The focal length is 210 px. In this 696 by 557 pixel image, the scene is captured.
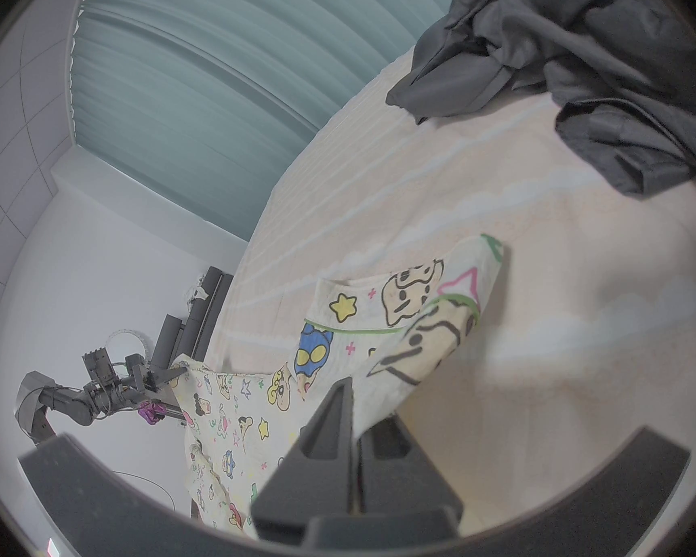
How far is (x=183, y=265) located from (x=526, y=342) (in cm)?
257.7

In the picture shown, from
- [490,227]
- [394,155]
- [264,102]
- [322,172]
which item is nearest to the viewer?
[490,227]

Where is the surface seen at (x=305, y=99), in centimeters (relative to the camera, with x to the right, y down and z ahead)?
(-25.1, -105.8, 98.0)

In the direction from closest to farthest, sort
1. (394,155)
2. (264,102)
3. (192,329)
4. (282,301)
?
(394,155) < (282,301) < (264,102) < (192,329)

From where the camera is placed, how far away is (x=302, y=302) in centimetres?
23.9

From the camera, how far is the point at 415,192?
6.45 inches

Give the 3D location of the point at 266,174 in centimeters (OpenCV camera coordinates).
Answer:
(-66.1, -84.0, 151.9)

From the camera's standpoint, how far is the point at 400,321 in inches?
4.46

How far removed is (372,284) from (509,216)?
9.4 cm

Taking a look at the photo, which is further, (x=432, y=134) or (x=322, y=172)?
(x=322, y=172)

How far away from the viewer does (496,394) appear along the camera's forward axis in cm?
7.0

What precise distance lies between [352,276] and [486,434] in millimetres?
147

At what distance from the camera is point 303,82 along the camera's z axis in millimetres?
885

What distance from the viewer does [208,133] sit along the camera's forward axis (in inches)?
45.93

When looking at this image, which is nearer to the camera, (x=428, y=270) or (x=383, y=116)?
(x=428, y=270)

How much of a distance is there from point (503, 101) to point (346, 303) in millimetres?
218

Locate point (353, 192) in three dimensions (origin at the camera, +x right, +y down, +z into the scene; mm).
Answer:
(8, -113, 264)

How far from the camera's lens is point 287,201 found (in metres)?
0.617

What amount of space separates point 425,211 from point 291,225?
0.350 metres

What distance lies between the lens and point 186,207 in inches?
73.69

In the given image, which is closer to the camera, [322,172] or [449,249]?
[449,249]

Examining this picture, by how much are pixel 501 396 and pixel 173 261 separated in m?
2.590

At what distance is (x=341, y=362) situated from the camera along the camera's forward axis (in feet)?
0.432
